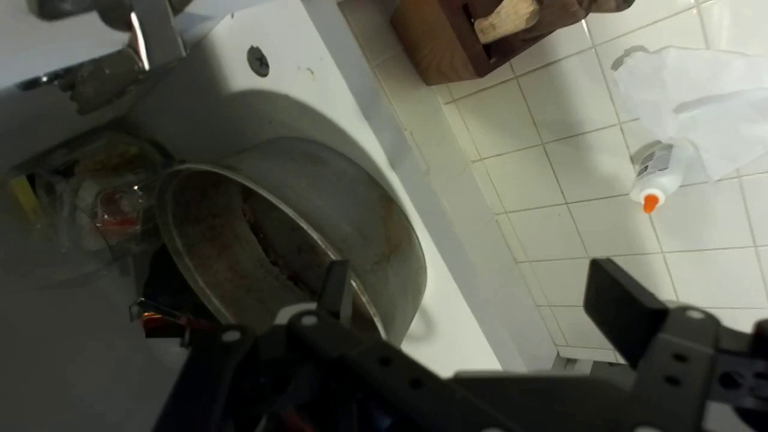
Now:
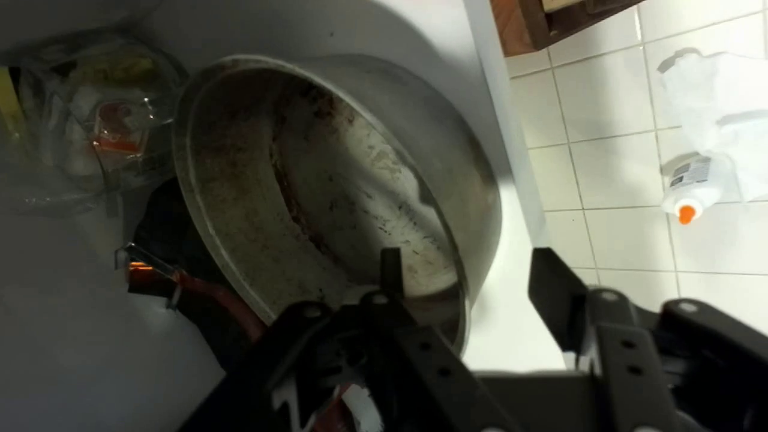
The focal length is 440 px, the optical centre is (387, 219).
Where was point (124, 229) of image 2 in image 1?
[136, 286]
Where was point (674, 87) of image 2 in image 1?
[627, 84]
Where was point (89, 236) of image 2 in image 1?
[107, 295]
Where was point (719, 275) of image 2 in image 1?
[703, 251]
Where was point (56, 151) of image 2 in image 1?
[71, 234]
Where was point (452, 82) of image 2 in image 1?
[362, 155]
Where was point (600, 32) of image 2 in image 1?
[552, 41]
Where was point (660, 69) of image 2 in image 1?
[613, 68]
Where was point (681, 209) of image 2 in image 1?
[645, 197]
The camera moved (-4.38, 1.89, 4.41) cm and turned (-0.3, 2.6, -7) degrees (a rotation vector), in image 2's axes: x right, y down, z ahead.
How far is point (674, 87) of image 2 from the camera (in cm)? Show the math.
Same point in image 1: (627, 84)
Lens distortion: small
Without the rotation = (627, 84) rotated by (0.3, -2.6, 7) degrees = (616, 113)
Shift in x = 616 - 674 = -58 px
Pixels from centre = 616 - 387 = 229 px
Depth = (focal length * move right - pixels from centre * move ahead) / shift = (440 * (-4.38) - 229 * 4.41) / (-58) = (-1927.2 - 1009.89) / (-58) = -2937.09 / (-58) = 50.6 cm
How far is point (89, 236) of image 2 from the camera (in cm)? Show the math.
Same point in image 1: (107, 295)
Lens distortion: small
Without the rotation = (107, 295) rotated by (0.3, -2.6, 7) degrees = (71, 258)
Shift in y = 258 - 236 = 22 px
Pixels from centre = 258 - 219 = 39 px
Depth = (focal length * move down - pixels from centre * move ahead) / shift = (440 * 1.89 - 39 * 4.41) / 22 = (831.6 - 171.99) / 22 = 659.61 / 22 = 30.0 cm
